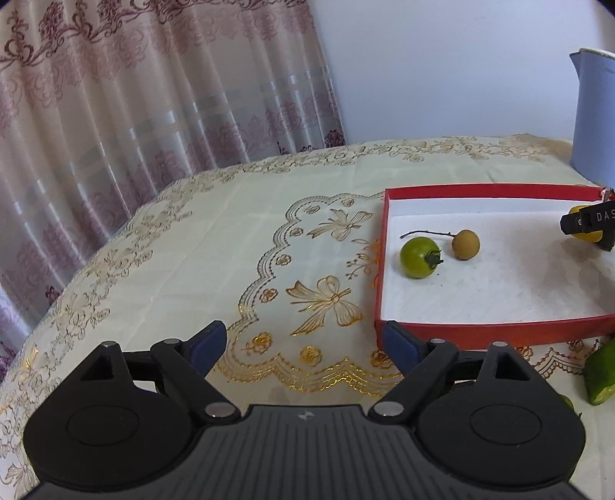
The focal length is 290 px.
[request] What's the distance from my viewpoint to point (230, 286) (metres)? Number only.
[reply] 0.290
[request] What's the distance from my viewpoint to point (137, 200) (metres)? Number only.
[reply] 0.707
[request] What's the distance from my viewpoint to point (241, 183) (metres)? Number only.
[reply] 0.514
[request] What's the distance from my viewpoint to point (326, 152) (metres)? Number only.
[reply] 0.550
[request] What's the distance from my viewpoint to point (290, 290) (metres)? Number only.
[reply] 0.264
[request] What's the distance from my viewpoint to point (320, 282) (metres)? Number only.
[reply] 0.263
